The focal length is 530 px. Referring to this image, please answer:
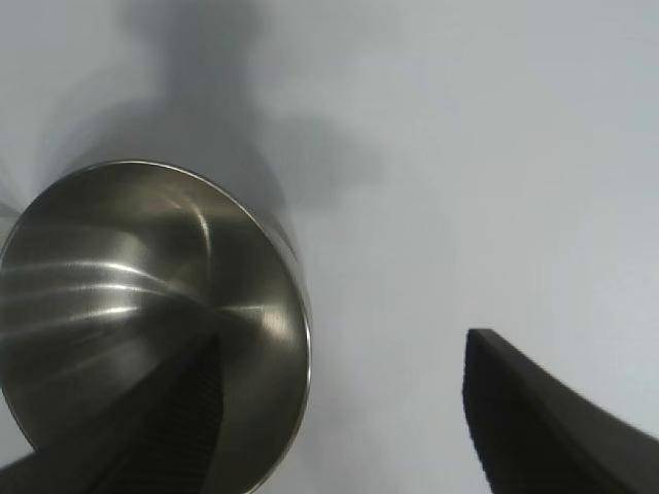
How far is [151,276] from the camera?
1.313 feet

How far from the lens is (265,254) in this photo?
37.2 centimetres

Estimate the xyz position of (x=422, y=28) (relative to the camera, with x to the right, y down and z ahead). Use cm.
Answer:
(6.0, -13.8, 35.3)

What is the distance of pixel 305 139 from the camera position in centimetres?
37.1

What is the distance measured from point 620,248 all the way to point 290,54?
25.1 cm

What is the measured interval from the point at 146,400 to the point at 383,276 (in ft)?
0.923

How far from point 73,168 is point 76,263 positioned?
0.086 m

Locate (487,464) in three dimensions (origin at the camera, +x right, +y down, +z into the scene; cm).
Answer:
(3.1, 4.6, 10.8)

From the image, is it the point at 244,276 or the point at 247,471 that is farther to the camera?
the point at 244,276

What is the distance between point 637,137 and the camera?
0.328 m

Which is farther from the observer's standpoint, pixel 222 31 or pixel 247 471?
pixel 222 31

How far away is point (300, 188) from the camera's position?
0.373 meters

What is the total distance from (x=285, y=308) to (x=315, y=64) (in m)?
0.172

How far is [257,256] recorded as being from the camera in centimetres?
37.5

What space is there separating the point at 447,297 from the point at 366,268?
58mm

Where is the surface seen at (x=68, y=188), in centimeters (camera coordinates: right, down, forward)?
(-15.7, -2.8, 31.6)

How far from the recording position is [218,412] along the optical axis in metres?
0.118

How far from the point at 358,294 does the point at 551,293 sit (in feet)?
0.409

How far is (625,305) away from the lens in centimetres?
33.2

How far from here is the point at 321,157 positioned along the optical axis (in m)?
0.369
